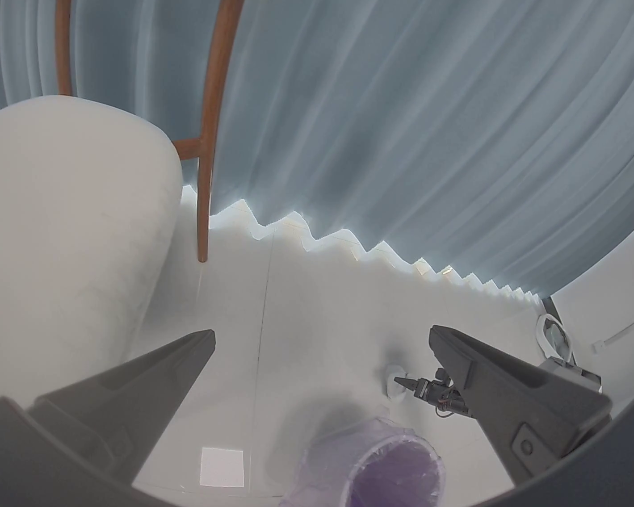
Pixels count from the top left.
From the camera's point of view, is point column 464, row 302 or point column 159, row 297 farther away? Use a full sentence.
Of point column 159, row 297 and point column 464, row 302, the one farther from the camera is point column 464, row 302.
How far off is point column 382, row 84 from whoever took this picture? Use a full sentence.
Along the camera's viewing axis, point column 382, row 84 is 16.6 in out.
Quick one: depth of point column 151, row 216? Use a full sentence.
Point column 151, row 216 is at a depth of 7.0 in.
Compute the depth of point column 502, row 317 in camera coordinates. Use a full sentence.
Point column 502, row 317 is at a depth of 43.1 in.
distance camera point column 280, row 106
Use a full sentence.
The estimated depth of point column 280, row 106 from the camera is 17.9 in.
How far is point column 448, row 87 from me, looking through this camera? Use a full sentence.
From the viewpoint of this photo, point column 448, row 87 is 14.9 in away.
